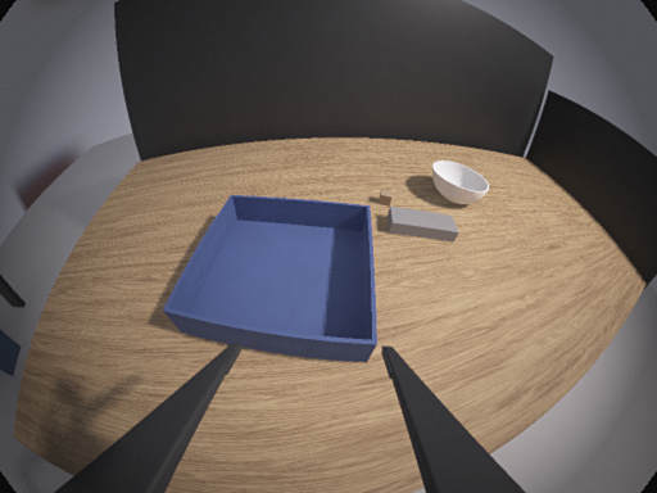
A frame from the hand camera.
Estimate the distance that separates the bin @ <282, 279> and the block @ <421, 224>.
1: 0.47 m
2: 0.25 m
2
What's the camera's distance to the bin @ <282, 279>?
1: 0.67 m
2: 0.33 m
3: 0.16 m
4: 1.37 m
2
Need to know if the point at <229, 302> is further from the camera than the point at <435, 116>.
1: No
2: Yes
1
